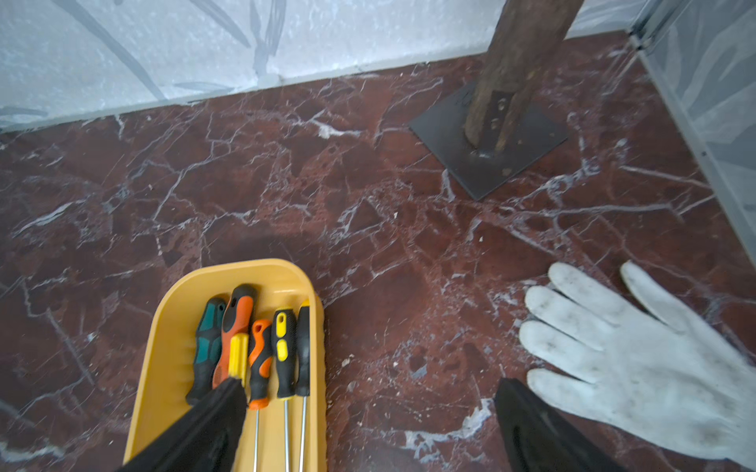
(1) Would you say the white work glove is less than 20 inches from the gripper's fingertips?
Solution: yes
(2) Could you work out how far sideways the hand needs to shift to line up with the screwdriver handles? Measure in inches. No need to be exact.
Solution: 6 to the left
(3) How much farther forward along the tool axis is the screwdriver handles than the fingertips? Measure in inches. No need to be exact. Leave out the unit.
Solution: 6
